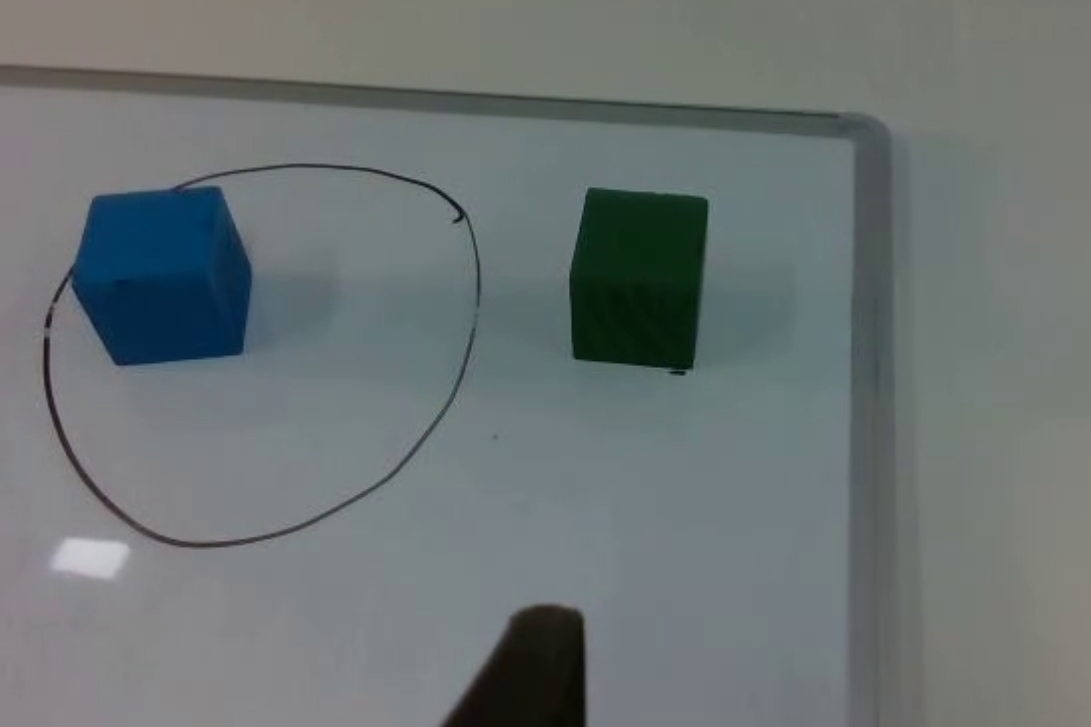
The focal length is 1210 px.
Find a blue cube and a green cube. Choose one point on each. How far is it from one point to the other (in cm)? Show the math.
Blue cube: at (166, 272), depth ~ 45.5 cm
Green cube: at (636, 276), depth ~ 45.0 cm
Difference across the image ~ 17.4 cm
Depth difference = 45.5 - 45.0 = 0.5 cm
Total distance = sqrt(difference across the image**2 + depth difference**2) = sqrt(17.4**2 + 0.5**2) = 17.4 cm
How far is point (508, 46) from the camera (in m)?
0.638
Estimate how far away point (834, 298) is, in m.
0.511
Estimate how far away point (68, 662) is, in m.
0.408
